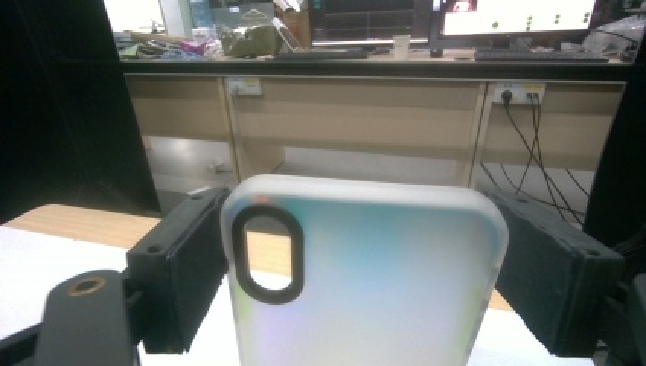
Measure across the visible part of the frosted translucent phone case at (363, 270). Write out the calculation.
Physical size ≈ 6.8 cm
Edges: (230, 270), (497, 270)
Size in pixels = 497 − 230 = 267 px
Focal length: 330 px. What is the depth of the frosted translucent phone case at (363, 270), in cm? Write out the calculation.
Distance from the camera = focal length × physical size ÷ size in pixels = 330 × 6.8 ÷ 267 = 8.4 cm
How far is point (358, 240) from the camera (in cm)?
8.0
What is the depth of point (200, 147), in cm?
270.2
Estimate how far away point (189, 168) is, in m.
2.317
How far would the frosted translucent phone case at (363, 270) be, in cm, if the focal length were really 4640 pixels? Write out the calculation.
Distance from the camera = focal length × physical size ÷ size in pixels = 4640 × 6.8 ÷ 267 = 118.2 cm
